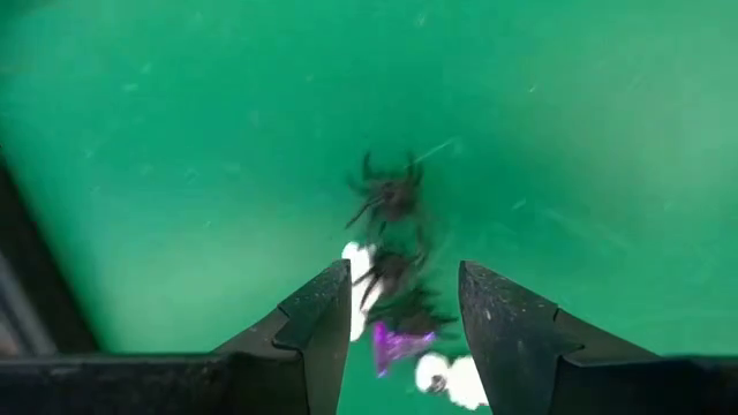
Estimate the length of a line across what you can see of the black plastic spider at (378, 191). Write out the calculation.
Actual size ≈ 2.2 cm
Edges: (356, 190), (418, 195)
Size in pixels = √((418 − 356)² + (195 − 190)²) = 62 px
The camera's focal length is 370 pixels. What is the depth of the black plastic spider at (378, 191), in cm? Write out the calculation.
Depth = focal length × actual size / size in pixels = 370 × 2.2 / 62 = 13.1 cm
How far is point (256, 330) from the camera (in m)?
0.065
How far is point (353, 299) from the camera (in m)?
0.135
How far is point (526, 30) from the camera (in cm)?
11.5
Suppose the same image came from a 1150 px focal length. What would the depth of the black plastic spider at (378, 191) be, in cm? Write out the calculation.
Depth = focal length × actual size / size in pixels = 1150 × 2.2 / 62 = 40.8 cm
